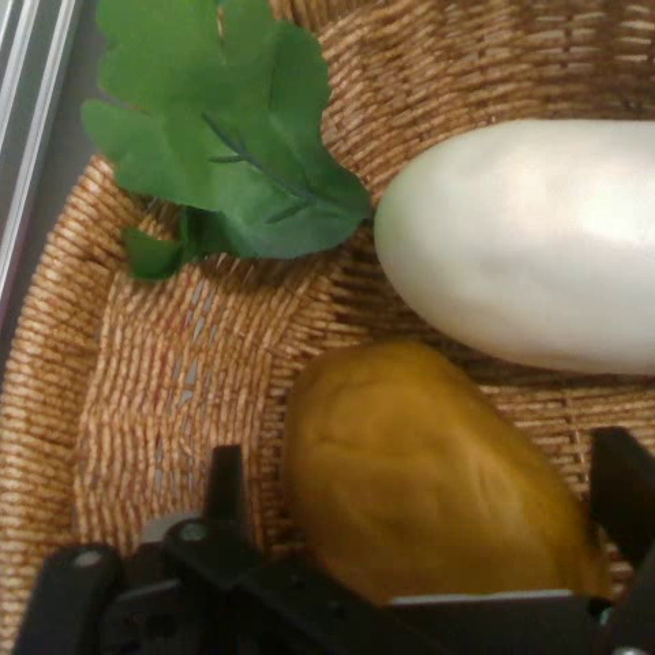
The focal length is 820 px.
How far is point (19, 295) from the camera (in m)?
0.430
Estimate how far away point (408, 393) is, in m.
0.184
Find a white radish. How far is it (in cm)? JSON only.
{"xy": [549, 246], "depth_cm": 17.7}
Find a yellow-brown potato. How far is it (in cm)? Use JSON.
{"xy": [426, 478], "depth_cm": 17.4}
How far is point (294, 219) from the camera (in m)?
0.215
